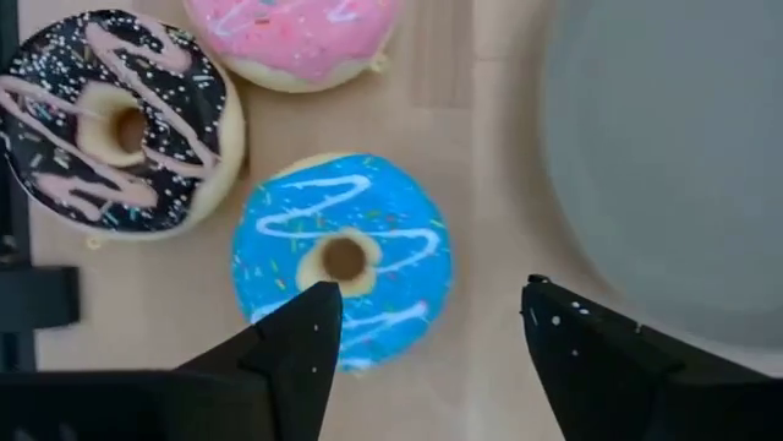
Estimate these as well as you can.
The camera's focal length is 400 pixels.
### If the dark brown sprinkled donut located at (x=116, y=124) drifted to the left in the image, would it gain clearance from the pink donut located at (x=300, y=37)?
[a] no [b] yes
b

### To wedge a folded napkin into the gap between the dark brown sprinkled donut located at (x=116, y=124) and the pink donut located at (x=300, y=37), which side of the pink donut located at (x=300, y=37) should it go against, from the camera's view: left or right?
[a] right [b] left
b

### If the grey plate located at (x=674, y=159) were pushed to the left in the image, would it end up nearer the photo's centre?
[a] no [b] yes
b

